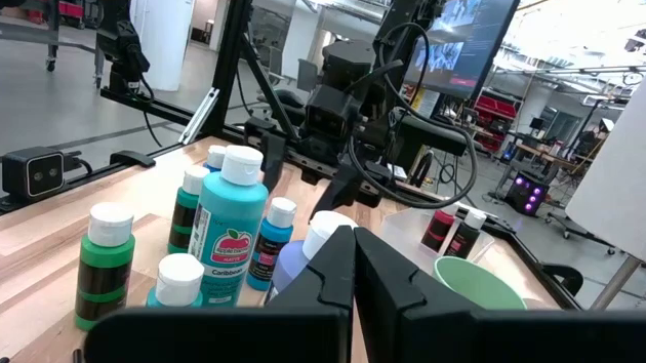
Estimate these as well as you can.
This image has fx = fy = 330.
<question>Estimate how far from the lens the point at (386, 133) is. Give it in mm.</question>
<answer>approximately 682 mm</answer>
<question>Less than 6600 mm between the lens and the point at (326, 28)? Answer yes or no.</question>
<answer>yes</answer>
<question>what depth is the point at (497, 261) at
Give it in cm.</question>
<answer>approximately 63.1 cm</answer>
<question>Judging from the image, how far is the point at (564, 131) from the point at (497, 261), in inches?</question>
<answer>approximately 182.3 in</answer>
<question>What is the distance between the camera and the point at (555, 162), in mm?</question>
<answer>approximately 3956 mm</answer>
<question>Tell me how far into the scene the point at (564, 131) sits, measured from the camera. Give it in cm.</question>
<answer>approximately 425.4 cm</answer>
